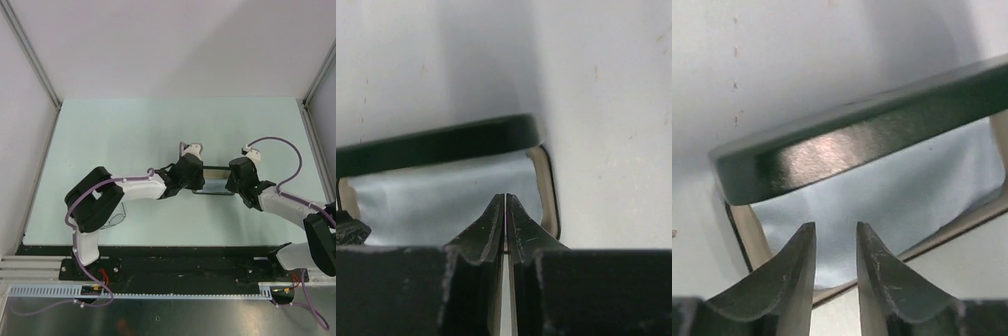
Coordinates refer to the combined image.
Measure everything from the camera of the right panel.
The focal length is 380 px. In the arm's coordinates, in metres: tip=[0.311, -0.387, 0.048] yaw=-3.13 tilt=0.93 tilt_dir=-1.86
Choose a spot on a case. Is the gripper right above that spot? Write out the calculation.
Case: pixel (912, 117)
Going straight down, the gripper lands at: (809, 213)
Offset right in the image ≈ 0.006 m
Offset up in the image ≈ 0.035 m
Image right, in the arm's axes = (cos(yaw), sin(yaw)) = (cos(-3.13), sin(-3.13)) = (-1.000, -0.012)
Image up, in the arm's axes = (-sin(yaw), cos(yaw)) = (0.012, -1.000)
Move = offset right * image right + offset up * image up = 0.006 * (-1.000, -0.012) + 0.035 * (0.012, -1.000) = (-0.006, -0.035) m
Target = tip + move = (0.311, -0.387) + (-0.006, -0.035) = (0.305, -0.422) m
Distance to move = sqrt((-0.006)^2 + (-0.035)^2) = 0.036 m
Lined up (within 0.02 m)? 0.036 >= 0.02, so no
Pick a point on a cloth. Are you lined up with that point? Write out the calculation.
Cloth: pixel (893, 203)
Going straight down, the gripper lands at: (809, 213)
Offset right in the image ≈ 0.046 m
Offset up in the image ≈ 0.002 m
Image right, in the arm's axes = (cos(yaw), sin(yaw)) = (cos(-3.13), sin(-3.13)) = (-1.000, -0.012)
Image up, in the arm's axes = (-sin(yaw), cos(yaw)) = (0.012, -1.000)
Move = offset right * image right + offset up * image up = 0.046 * (-1.000, -0.012) + 0.002 * (0.012, -1.000) = (-0.046, -0.003) m
Target = tip + move = (0.311, -0.387) + (-0.046, -0.003) = (0.265, -0.390) m
Distance to move = sqrt((-0.046)^2 + (-0.003)^2) = 0.046 m
Lined up (within 0.02 m)? 0.046 >= 0.02, so no
